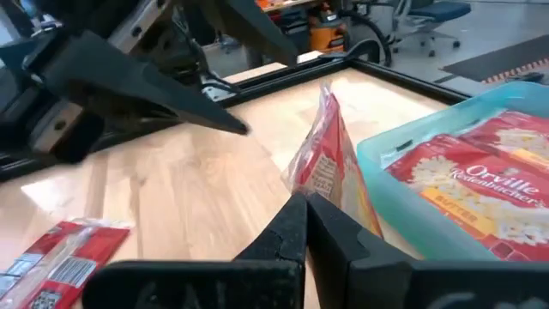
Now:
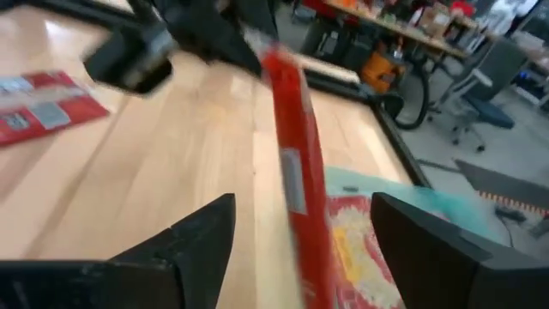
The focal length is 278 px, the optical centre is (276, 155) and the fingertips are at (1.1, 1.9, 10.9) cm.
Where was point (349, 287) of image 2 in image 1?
[493, 240]
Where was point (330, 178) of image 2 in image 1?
[377, 149]
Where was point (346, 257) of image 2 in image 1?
[463, 212]
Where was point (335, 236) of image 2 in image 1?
[432, 199]
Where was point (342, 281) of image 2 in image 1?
[481, 239]
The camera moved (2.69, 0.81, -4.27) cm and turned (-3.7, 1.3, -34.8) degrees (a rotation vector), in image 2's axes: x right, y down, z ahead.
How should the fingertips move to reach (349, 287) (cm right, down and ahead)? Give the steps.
Match in image 1: (493, 240)
Lens distortion: small
Without the rotation = (493, 240) rotated by (3.7, -1.3, 34.8) degrees = (399, 322)
Parallax in x = 399 - 349 = 50 px
Pixels from centre = 399 - 276 = 123 px
Depth = (focal length × move right - pixels from centre × move ahead) / parallax = (278 × 2.69 - 123 × (-4.27)) / 50 = (747.82 - (-525.21)) / 50 = 1273.03 / 50 = 25.5 cm
Right of the camera = (x - centre x) × depth / focal length = (349 - 276) × 25.5 / 278 = 6.7 cm
Down from the camera = (y - centre y) × depth / focal length = (287 - 155) × 25.5 / 278 = 12.1 cm
From the fingertips = (right, down, depth) - fingertips = (6.7, 12.1, 25.5) - (1.1, 1.9, 10.9) = (5.6, 10.2, 14.6) cm
Between the fingers? no
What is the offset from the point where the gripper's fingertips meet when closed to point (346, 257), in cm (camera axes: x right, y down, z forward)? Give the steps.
Match in image 1: (463, 212)
Lens distortion: small
Without the rotation = (463, 212) rotated by (3.7, -1.3, 34.8) degrees = (392, 285)
Parallax in x = 392 - 346 = 46 px
Pixels from centre = 392 - 276 = 116 px
Depth = (focal length × move right - pixels from centre × move ahead) / parallax = (278 × 2.69 - 116 × (-4.27)) / 46 = (747.82 - (-495.32)) / 46 = 1243.14 / 46 = 27.0 cm
Right of the camera = (x - centre x) × depth / focal length = (346 - 276) × 27.0 / 278 = 6.8 cm
Down from the camera = (y - centre y) × depth / focal length = (257 - 155) × 27.0 / 278 = 9.9 cm
From the fingertips = (right, down, depth) - fingertips = (6.8, 9.9, 27.0) - (1.1, 1.9, 10.9) = (5.7, 8.0, 16.1) cm
Between the fingers? no
